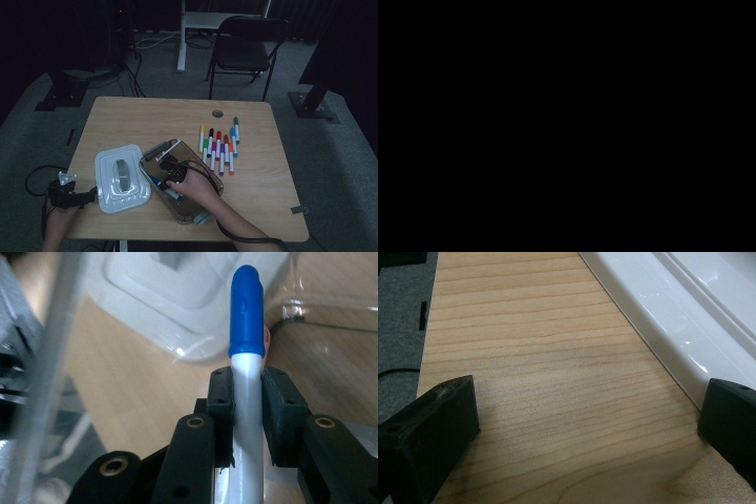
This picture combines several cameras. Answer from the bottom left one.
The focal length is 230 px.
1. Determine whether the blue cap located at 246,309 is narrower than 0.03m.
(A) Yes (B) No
A
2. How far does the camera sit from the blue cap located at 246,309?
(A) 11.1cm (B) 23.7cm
A
